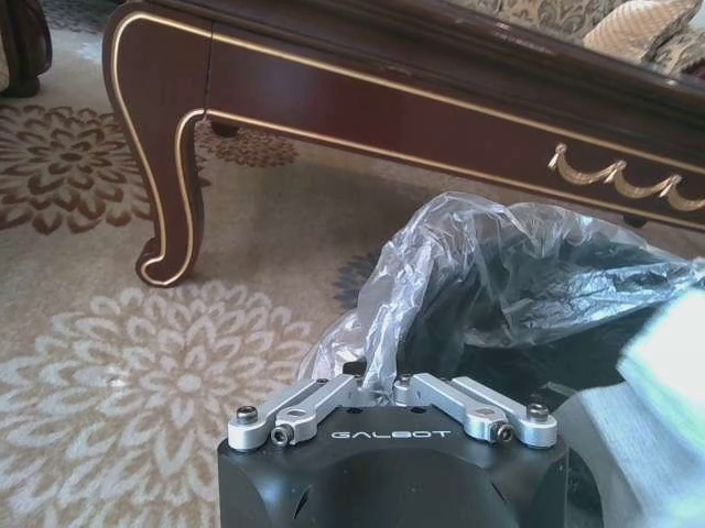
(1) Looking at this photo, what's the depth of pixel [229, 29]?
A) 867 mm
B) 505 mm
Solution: B
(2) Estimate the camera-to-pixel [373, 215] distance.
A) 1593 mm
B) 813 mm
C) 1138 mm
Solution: C
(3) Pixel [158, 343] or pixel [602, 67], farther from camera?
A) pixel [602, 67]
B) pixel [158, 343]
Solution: B
